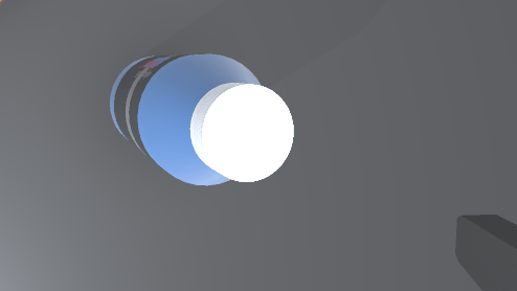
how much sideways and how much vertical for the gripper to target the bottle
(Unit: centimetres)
right 0.6, then up 1.0
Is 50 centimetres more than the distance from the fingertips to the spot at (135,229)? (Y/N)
Y.
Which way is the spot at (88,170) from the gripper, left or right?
left
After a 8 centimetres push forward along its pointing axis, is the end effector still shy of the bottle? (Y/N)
N.
